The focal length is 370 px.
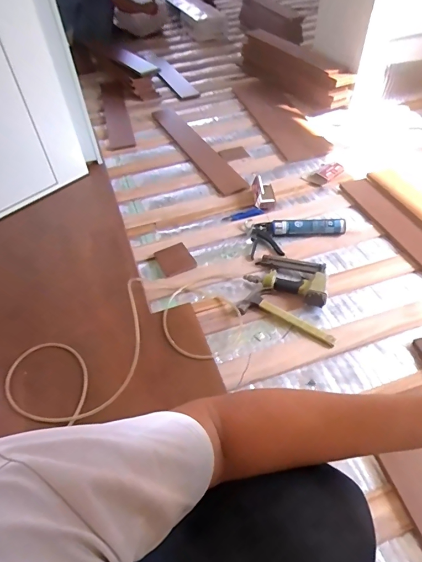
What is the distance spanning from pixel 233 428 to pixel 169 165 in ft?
5.540

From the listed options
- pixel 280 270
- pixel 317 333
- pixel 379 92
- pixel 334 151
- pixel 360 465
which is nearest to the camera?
pixel 360 465

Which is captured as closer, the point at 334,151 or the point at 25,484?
the point at 25,484

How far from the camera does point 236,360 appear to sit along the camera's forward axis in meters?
1.057

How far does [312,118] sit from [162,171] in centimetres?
96.9

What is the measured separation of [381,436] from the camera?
1.192ft

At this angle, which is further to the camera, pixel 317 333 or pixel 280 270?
pixel 280 270

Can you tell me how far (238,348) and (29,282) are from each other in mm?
874

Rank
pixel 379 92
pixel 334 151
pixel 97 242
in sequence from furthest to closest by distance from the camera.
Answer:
pixel 379 92, pixel 334 151, pixel 97 242

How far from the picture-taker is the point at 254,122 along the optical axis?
2163 mm

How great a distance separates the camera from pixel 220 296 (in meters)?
1.215

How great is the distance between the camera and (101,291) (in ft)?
4.979

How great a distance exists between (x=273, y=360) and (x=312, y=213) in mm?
727

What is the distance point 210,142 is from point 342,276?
3.866ft

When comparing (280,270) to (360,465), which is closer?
(360,465)

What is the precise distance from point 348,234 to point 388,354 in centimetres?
51.1

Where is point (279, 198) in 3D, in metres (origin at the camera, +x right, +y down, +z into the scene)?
(0.290, -0.351, 1.584)

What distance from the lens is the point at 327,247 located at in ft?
4.455

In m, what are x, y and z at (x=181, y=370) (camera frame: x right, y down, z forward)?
(-0.079, 0.241, 1.002)

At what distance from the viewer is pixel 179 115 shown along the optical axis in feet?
7.447

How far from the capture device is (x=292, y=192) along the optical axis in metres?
1.615

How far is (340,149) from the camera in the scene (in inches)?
72.71

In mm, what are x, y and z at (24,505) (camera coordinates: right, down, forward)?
(-100, 120, 198)
